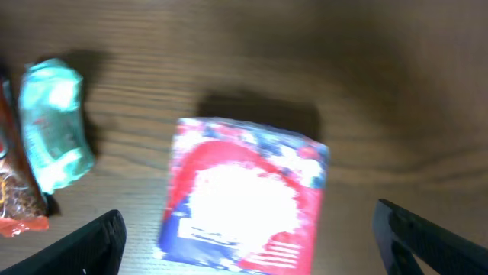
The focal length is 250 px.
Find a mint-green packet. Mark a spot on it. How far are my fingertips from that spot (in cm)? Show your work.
Where the fingertips would meet: pixel (241, 227), depth ≈ 9.5 cm
Mint-green packet: pixel (58, 152), depth ≈ 20.7 cm
Forward = object depth - fingertip depth = 20.7 - 9.5 = 11.2 cm
Right of the fingertips ≈ -15.4 cm
Down from the fingertips ≈ -2.1 cm
Total distance = √(forward² + right² + down²) = √(11.2² + (-15.4)² + (-2.1)²) = 19.2 cm
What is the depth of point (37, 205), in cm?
23.5
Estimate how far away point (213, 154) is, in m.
0.196
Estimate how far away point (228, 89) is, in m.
0.254
